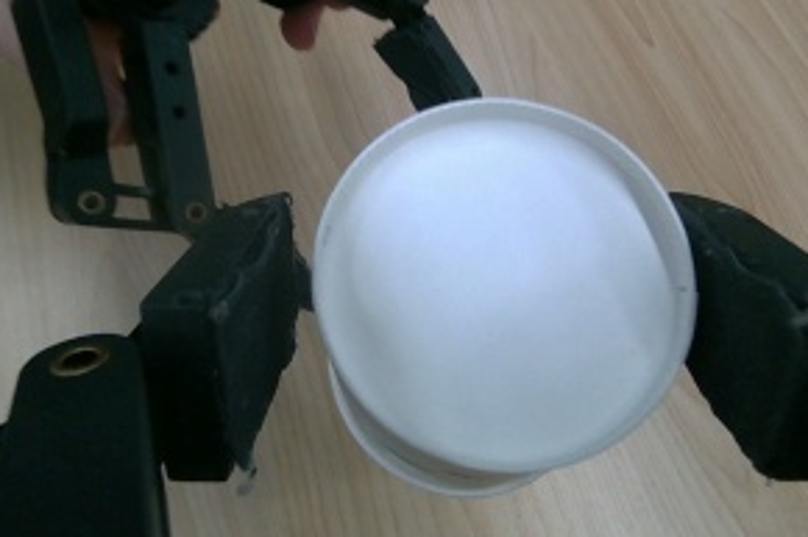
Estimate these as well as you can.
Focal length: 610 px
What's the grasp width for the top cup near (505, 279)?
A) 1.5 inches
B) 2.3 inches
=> B
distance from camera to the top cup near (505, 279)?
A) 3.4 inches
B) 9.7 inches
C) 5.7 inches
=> A
